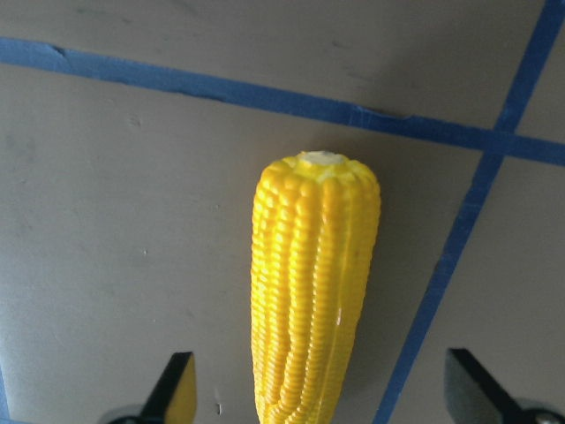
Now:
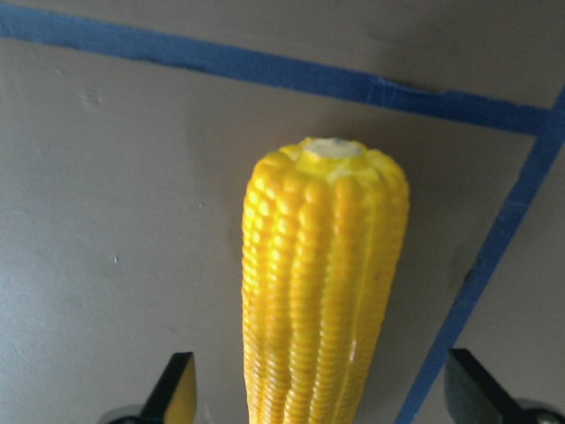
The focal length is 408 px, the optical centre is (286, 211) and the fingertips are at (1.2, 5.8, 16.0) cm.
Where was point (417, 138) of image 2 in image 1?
[389, 152]
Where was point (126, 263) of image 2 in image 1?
[154, 256]
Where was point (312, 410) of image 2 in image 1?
[307, 370]
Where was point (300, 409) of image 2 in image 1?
[297, 369]
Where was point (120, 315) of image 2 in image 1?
[146, 302]
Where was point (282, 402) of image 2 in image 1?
[283, 364]
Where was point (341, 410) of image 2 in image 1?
[331, 372]
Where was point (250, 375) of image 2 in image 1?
[256, 345]
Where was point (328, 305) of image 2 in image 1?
[318, 276]
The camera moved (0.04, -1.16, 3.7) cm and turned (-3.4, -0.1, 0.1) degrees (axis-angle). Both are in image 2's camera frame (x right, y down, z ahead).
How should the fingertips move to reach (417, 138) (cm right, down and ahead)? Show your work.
Match in image 1: (389, 152)
Lens distortion: small
Corrected for the turn = (389, 152) rotated by (3.4, 0.1, -0.1) degrees = (391, 127)
Shift in x = 391 - 417 = -26 px
Pixels from centre = 391 - 286 = 105 px
Depth = (focal length * move right - pixels from centre * move ahead) / shift = (408 * 0.04 - 105 * 3.7) / (-26) = (16.32 - 388.5) / (-26) = -372.18 / (-26) = 14.3 cm
Right of the camera = (x - centre x) * depth / focal length = (417 - 286) * 14.3 / 408 = 4.6 cm
Down from the camera = (y - centre y) * depth / focal length = (138 - 211) * 14.3 / 408 = -2.6 cm
Offset = (right, down, depth) - fingertips = (4.6, -2.6, 14.3) - (1.2, 5.8, 16.0) = (3.4, -8.4, -1.7) cm
If I closed now, would that point be between the fingertips? no
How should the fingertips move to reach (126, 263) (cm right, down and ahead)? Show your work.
Match in image 1: (154, 256)
Lens distortion: small
Corrected for the turn = (154, 256) rotated by (3.4, 0.1, -0.1) degrees = (155, 232)
Shift in y = 232 - 263 = -31 px
Pixels from centre = 232 - 211 = 21 px
Depth = (focal length * move down - pixels from centre * move ahead) / shift = (408 * (-1.16) - 21 * 3.7) / (-31) = (-473.28 - 77.7) / (-31) = -550.98 / (-31) = 17.8 cm
Right of the camera = (x - centre x) * depth / focal length = (126 - 286) * 17.8 / 408 = -7.0 cm
Down from the camera = (y - centre y) * depth / focal length = (263 - 211) * 17.8 / 408 = 2.3 cm
Offset = (right, down, depth) - fingertips = (-7.0, 2.3, 17.8) - (1.2, 5.8, 16.0) = (-8.2, -3.5, 1.8) cm
If I closed now, would that point be between the fingertips? no
